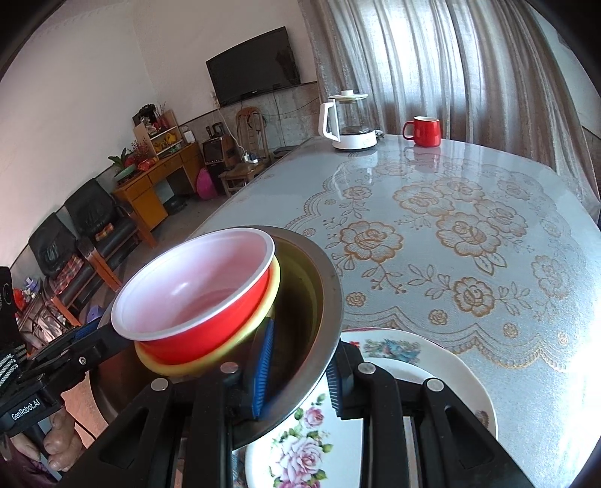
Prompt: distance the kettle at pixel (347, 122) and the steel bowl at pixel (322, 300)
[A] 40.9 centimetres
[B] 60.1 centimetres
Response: [B] 60.1 centimetres

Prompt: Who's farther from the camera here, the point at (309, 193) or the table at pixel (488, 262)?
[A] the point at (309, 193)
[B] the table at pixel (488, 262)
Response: [A] the point at (309, 193)

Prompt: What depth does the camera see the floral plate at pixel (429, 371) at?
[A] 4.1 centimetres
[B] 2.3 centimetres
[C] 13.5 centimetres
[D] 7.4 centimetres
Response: [C] 13.5 centimetres

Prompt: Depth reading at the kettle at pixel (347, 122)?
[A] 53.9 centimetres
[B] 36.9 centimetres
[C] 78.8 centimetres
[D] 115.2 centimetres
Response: [A] 53.9 centimetres

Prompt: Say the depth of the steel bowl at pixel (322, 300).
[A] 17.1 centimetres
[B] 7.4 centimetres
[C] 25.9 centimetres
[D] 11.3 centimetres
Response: [D] 11.3 centimetres

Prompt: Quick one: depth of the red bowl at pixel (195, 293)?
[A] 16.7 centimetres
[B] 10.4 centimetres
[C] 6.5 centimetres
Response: [A] 16.7 centimetres

